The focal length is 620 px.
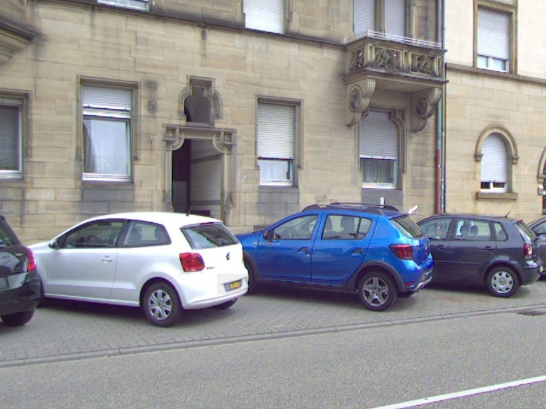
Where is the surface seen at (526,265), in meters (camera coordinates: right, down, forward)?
(4.68, 1.07, 11.12)

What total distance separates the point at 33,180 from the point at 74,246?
470 centimetres

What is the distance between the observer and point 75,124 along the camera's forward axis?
1367 centimetres

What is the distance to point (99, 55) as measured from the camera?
1380 centimetres

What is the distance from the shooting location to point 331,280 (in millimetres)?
10262

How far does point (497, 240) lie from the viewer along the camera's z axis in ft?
37.2

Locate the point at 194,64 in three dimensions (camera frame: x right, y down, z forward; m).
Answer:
(-1.83, -3.17, 14.79)

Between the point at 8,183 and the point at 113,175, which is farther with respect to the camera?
the point at 113,175

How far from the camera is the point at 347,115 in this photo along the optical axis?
1646 centimetres

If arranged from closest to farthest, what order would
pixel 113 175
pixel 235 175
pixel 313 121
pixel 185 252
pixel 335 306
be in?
pixel 185 252 < pixel 335 306 < pixel 113 175 < pixel 235 175 < pixel 313 121

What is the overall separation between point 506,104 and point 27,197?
14291 mm

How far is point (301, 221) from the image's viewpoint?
11953 mm

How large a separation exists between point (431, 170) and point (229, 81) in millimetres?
6669

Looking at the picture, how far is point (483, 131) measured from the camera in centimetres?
1918

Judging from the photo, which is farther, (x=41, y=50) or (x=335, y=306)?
(x=41, y=50)

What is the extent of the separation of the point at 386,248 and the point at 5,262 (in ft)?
17.8

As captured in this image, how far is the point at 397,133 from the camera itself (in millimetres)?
17686

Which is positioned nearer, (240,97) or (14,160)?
(14,160)

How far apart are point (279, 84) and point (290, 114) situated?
0.84m

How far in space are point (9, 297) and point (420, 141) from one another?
13.0 metres

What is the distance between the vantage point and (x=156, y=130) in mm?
14341

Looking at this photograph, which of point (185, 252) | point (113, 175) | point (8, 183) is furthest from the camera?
point (113, 175)

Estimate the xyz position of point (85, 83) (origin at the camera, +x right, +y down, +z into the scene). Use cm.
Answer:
(-407, -255, 1390)
